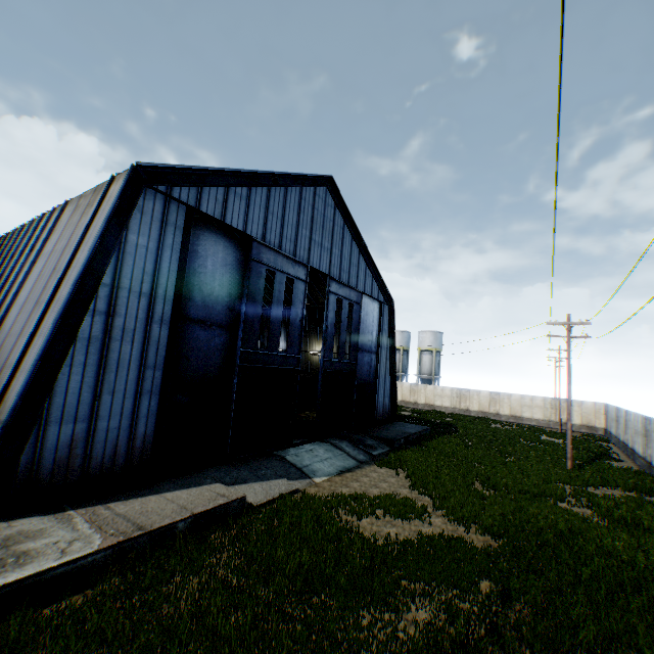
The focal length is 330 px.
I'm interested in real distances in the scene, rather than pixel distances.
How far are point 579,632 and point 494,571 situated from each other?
214cm

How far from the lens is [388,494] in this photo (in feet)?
44.8

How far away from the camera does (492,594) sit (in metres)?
8.23

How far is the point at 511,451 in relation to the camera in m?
24.0

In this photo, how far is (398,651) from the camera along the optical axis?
6227mm

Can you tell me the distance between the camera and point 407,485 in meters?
15.6

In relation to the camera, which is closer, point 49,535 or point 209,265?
point 49,535

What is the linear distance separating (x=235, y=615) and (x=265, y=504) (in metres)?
5.93

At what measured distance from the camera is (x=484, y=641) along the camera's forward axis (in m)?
6.38

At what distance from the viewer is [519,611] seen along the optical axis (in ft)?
23.1

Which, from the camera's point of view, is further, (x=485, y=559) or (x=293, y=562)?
(x=485, y=559)

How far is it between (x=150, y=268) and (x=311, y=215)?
35.7 feet

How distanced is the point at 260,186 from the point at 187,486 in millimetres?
13668

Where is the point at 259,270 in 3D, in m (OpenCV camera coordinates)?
(-3.38, -2.82, 16.28)

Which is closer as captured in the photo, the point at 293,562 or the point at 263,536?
the point at 293,562

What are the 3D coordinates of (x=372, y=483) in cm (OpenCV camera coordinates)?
(215, 742, 1546)

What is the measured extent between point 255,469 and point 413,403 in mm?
39363

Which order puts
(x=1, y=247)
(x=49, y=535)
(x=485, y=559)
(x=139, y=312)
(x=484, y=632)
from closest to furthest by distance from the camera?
(x=484, y=632) < (x=49, y=535) < (x=485, y=559) < (x=139, y=312) < (x=1, y=247)

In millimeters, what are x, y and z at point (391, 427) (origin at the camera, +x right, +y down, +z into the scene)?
(5426, 8417, 27344)

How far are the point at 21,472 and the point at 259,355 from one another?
30.3 ft

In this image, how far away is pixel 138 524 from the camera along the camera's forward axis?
880 cm

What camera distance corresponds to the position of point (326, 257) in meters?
21.5

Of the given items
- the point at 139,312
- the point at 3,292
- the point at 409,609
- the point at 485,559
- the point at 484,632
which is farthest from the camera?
the point at 3,292
